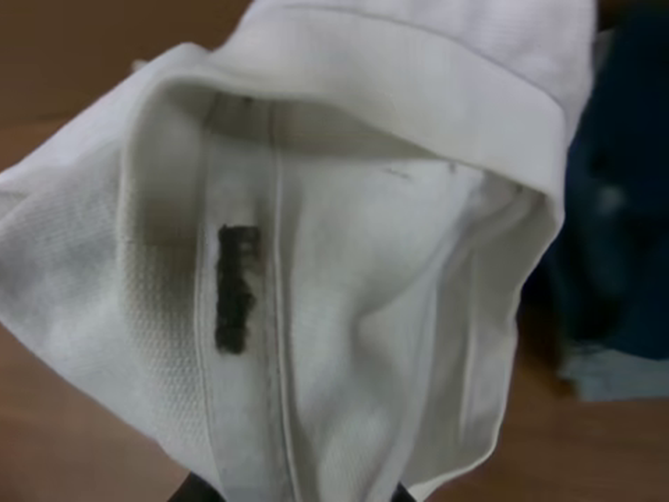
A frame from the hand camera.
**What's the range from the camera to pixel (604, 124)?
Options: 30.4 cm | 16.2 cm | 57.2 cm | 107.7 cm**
30.4 cm

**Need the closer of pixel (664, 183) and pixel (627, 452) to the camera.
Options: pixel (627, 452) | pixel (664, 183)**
pixel (664, 183)

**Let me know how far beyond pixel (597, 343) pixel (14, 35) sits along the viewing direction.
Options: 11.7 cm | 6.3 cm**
11.7 cm

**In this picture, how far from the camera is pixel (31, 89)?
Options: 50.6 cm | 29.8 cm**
50.6 cm

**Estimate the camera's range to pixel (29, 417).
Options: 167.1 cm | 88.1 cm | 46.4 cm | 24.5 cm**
46.4 cm

